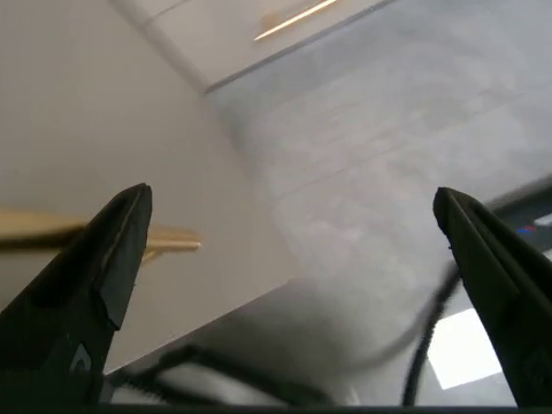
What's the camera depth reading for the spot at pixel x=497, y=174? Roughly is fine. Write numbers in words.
six hundred eighty-three millimetres
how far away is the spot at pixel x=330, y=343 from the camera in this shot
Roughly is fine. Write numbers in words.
seven hundred nine millimetres
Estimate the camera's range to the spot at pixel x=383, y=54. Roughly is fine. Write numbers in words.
seven hundred fifty-two millimetres
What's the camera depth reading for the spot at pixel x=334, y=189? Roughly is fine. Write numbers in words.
seven hundred forty-six millimetres
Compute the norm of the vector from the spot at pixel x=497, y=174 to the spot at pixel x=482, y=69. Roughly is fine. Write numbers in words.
two hundred five millimetres
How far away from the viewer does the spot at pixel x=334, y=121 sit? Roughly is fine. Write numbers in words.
seven hundred sixty-five millimetres
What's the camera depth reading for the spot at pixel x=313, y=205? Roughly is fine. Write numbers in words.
seven hundred forty-nine millimetres
